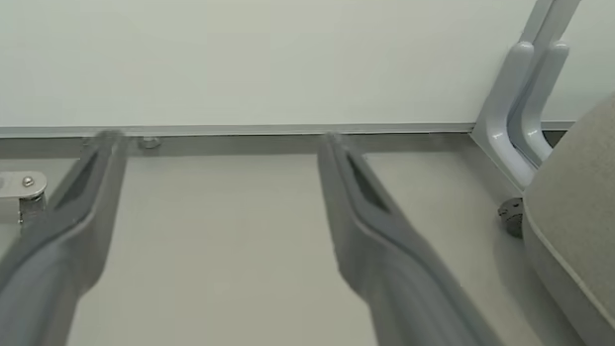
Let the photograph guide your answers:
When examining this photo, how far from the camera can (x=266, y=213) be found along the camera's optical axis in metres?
0.746

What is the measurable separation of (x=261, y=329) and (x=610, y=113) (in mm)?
461

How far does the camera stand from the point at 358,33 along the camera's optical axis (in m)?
0.712

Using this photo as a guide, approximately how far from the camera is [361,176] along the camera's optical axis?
9.6cm

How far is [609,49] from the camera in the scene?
0.876 m

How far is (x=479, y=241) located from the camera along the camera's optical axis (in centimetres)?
80.0

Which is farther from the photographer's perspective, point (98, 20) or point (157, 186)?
point (157, 186)

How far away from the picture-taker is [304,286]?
0.665 m

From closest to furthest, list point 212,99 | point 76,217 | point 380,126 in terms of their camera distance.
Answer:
1. point 76,217
2. point 212,99
3. point 380,126

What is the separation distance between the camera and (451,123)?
2.917 feet

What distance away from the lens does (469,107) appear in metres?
0.874

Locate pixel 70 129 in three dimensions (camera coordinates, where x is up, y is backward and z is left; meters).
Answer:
(0.064, -0.681, 0.357)

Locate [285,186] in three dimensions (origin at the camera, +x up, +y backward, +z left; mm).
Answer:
(-21, -798, 35)

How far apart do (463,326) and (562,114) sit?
99.2cm

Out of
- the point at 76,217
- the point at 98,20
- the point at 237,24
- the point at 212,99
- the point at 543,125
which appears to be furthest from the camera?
the point at 543,125

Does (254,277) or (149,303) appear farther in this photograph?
(254,277)

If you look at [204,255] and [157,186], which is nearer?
[204,255]

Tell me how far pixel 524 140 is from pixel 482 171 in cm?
8.4

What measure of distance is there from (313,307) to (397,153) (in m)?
0.382

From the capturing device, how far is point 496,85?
851 mm

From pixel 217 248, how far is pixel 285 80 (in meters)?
0.268

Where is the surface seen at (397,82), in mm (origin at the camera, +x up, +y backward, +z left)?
(144, -794, -141)

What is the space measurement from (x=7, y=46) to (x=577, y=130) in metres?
0.718
